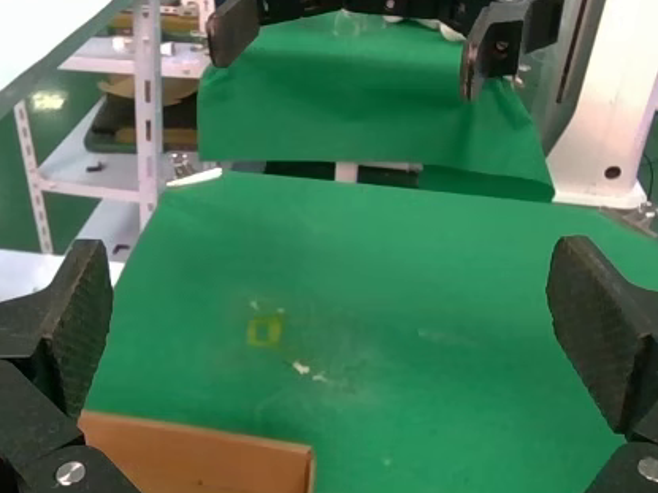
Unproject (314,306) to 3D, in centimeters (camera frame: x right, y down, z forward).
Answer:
(-1.6, 6.0, 70.4)

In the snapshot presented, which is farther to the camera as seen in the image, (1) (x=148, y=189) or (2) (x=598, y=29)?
(2) (x=598, y=29)

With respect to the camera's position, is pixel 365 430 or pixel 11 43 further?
pixel 365 430

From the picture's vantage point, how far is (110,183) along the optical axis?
1.708 metres

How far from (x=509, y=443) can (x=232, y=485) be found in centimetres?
23.6

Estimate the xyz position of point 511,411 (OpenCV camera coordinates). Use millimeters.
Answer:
(158, 144, 623)

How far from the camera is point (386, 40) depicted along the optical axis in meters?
1.379

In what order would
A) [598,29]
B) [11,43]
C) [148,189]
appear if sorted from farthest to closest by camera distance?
[598,29]
[148,189]
[11,43]

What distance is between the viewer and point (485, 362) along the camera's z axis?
66.7 cm

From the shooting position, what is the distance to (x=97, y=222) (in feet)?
6.184

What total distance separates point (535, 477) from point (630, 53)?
159.9cm

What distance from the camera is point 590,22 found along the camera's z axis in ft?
5.954

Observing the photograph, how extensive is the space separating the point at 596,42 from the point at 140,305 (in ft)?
5.227

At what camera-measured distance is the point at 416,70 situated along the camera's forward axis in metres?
1.334

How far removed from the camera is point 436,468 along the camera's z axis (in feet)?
1.855

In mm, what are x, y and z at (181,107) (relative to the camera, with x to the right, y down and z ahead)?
(-369, -348, 1684)

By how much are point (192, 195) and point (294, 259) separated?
173 millimetres

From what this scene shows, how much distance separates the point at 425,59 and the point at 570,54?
0.756 m

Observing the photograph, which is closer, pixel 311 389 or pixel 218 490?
pixel 218 490

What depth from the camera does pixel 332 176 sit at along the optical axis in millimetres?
1503

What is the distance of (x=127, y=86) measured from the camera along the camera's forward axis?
2.052 metres

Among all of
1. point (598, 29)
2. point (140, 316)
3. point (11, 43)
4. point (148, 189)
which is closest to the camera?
point (11, 43)

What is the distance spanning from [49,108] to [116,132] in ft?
3.467
